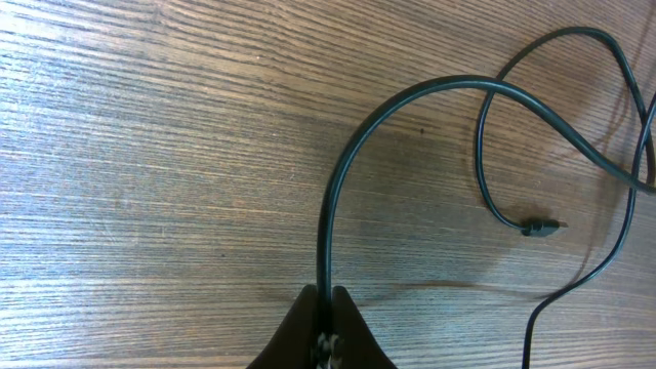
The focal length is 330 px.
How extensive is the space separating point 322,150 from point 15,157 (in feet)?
0.38

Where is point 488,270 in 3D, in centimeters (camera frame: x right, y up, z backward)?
(10.1, -5.3, -20.8)

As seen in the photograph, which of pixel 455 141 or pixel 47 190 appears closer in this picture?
pixel 47 190

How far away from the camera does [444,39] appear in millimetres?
161

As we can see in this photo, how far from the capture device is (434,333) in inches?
8.10

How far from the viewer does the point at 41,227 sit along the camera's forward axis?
124 millimetres

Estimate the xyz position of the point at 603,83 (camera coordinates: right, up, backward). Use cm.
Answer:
(17.0, 6.3, -20.3)

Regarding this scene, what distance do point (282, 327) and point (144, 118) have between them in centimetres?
10.1

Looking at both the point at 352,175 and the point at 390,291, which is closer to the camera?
the point at 352,175

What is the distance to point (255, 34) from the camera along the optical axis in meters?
0.13

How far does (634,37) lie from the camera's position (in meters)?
0.20

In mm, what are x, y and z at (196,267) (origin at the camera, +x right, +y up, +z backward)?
(-59, -36, -147)

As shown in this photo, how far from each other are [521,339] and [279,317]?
18.3 cm

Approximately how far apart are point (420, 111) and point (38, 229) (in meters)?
0.17

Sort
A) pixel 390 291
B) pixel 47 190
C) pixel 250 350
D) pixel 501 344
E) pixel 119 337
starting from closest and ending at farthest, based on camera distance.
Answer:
pixel 47 190 → pixel 119 337 → pixel 250 350 → pixel 390 291 → pixel 501 344

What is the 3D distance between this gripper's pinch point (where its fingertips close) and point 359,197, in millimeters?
77

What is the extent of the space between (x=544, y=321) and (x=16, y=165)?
314mm

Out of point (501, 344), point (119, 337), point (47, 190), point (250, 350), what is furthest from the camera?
point (501, 344)

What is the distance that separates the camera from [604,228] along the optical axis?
0.780ft

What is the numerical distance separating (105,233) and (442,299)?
0.18 meters

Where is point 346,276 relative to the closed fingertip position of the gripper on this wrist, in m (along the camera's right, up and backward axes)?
(0.010, -0.014, -0.079)

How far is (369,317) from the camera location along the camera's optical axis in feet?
0.61

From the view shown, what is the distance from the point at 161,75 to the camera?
0.13 metres

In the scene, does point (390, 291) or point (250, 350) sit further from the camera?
point (390, 291)

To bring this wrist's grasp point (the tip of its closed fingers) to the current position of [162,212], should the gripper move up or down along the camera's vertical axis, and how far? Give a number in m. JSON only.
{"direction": "up", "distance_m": 0.023}

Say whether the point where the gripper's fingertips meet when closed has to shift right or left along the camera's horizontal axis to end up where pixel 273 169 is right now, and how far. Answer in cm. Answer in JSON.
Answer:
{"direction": "left", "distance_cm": 2.4}

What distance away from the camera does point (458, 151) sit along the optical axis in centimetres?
17.9
